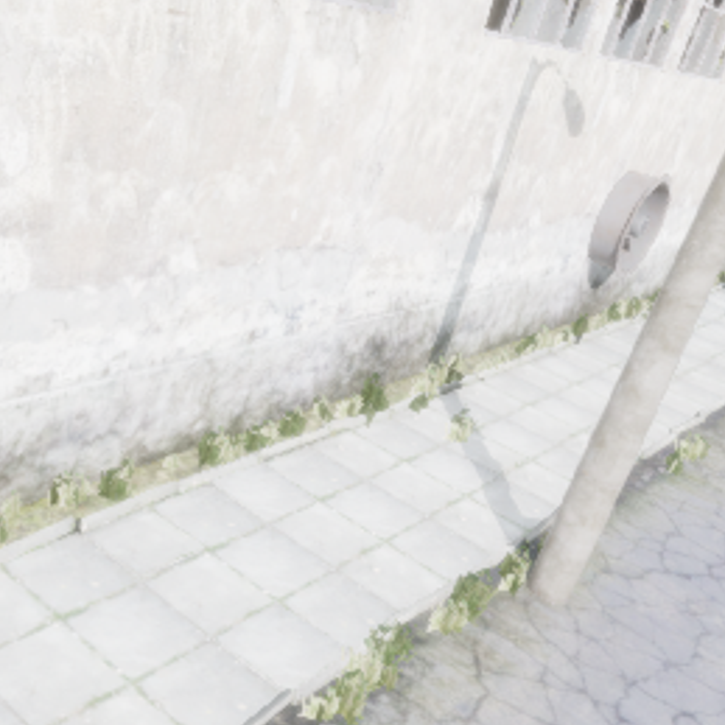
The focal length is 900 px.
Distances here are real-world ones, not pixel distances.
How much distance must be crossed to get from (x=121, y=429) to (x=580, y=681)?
221 inches

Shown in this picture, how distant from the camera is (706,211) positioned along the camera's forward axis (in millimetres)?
8937

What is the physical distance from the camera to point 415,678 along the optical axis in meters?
8.46

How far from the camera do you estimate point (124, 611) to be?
26.7 ft

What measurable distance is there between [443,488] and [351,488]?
55.7 inches

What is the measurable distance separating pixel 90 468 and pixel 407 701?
438 cm

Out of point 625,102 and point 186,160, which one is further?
point 625,102

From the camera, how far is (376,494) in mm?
11589

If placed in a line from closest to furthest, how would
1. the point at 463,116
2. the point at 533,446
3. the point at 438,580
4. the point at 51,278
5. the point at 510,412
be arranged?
the point at 51,278
the point at 438,580
the point at 463,116
the point at 533,446
the point at 510,412

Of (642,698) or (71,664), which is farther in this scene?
(642,698)

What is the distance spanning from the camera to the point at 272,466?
37.8 ft

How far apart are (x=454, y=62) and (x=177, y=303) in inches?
211

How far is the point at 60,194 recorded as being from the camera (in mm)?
8069

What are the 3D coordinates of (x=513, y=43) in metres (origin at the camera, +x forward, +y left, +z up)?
(13.77, -2.05, 4.49)

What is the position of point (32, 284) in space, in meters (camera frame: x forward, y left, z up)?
(8.19, 3.13, 0.72)

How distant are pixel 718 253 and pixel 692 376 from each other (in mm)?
11587

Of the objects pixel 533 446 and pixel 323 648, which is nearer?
pixel 323 648

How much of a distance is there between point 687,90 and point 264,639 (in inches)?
660

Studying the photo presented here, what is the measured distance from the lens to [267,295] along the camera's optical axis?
11334 mm

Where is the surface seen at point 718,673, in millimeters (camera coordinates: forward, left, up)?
(10003, -3775, -3407)

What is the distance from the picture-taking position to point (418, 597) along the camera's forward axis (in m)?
9.72

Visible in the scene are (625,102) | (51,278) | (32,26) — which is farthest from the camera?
(625,102)

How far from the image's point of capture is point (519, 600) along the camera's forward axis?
10229mm
